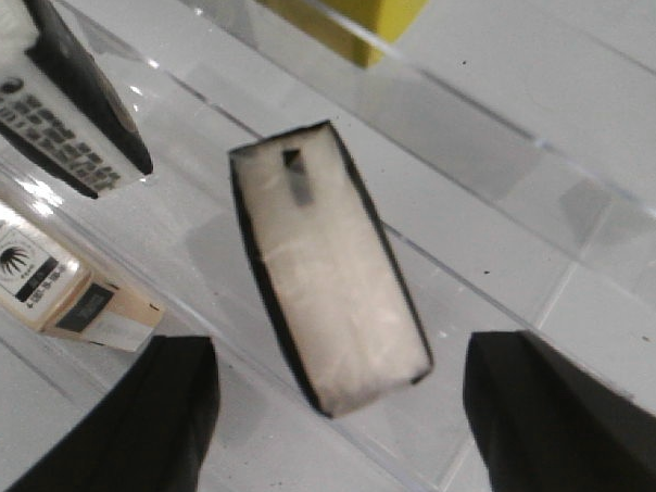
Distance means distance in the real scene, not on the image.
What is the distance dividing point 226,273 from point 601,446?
0.193m

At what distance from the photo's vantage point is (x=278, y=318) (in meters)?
0.099

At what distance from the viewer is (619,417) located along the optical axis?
0.266 feet

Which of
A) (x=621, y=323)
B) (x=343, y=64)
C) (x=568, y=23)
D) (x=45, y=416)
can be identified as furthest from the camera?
(x=568, y=23)

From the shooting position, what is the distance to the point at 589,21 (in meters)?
0.297

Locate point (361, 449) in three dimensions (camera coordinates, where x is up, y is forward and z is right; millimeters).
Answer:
(-87, 235, 14)

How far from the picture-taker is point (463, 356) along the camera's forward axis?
0.246m

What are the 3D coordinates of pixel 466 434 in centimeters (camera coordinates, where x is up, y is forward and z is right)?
(-8.2, 23.8, 6.1)

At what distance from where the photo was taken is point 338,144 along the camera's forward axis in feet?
0.357

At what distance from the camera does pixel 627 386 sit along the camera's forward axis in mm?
248

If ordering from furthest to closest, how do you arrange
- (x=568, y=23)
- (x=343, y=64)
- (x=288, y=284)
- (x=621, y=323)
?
(x=568, y=23) > (x=621, y=323) > (x=343, y=64) > (x=288, y=284)

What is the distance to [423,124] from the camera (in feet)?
0.410

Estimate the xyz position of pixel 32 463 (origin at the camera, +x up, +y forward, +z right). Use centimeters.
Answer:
(-9.0, 22.7, -12.3)

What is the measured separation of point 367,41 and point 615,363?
211 mm

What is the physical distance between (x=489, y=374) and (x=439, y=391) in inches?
5.90

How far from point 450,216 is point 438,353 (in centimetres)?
6.6

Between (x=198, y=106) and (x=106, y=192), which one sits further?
(x=198, y=106)

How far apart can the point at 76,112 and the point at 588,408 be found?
131 millimetres

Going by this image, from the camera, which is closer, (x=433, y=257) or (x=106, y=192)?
(x=106, y=192)

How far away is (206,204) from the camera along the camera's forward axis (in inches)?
10.11

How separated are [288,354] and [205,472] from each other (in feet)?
0.512

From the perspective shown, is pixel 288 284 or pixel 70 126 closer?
pixel 288 284

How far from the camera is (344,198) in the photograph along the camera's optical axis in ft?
0.343
